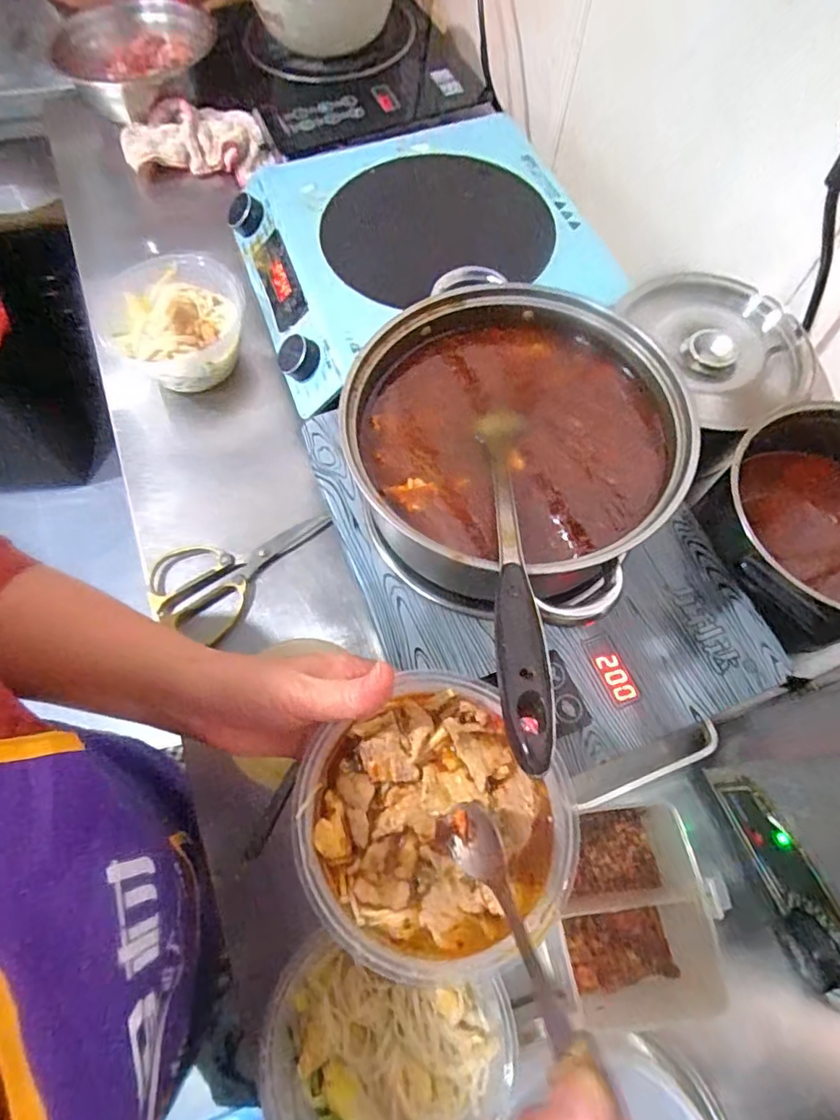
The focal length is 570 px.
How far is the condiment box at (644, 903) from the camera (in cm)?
37.7
